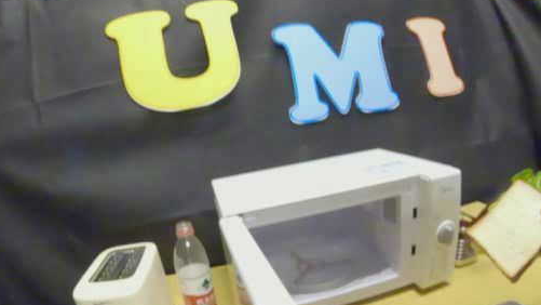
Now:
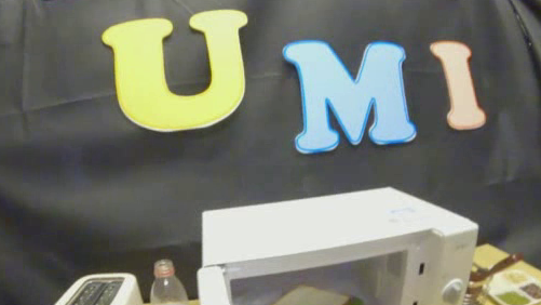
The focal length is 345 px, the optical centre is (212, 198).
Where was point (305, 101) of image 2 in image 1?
[295, 77]
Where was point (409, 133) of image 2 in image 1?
[393, 101]
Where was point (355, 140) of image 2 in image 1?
[344, 109]
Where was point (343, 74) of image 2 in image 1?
[328, 51]
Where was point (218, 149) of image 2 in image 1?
[219, 126]
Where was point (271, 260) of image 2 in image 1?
[281, 207]
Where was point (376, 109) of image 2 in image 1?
[360, 82]
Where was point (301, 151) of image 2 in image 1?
[295, 123]
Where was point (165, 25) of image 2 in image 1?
[163, 16]
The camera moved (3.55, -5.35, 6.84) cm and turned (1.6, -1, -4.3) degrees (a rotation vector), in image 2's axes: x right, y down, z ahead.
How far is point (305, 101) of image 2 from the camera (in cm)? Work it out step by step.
Same point in image 1: (295, 77)
Lens distortion: too large to triangulate
Depth: about 81.2 cm
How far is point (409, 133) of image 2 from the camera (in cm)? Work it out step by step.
Same point in image 1: (393, 101)
Lens distortion: too large to triangulate
Depth: about 84.5 cm
